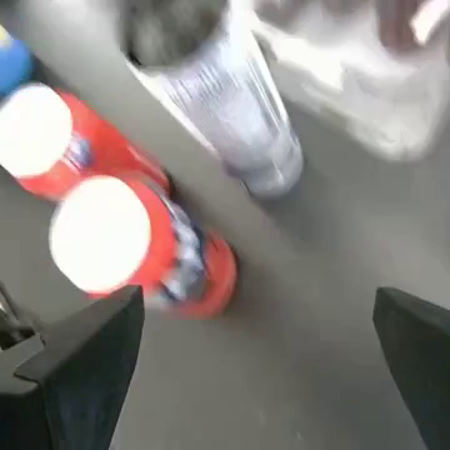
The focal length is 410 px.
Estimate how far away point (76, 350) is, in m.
0.068
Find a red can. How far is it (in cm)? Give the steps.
Location: (54, 144)
Endpoints: (46, 197), (104, 121)
Apparent size = sqrt((104 - 46)**2 + (197 - 121)**2) = 96 px
Real size ~ 6.1 cm
Distance from the camera = focal length * real size / apparent size = 410 * 6.1 / 96 = 26.1 cm
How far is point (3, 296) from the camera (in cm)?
39.2
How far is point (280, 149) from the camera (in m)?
0.272
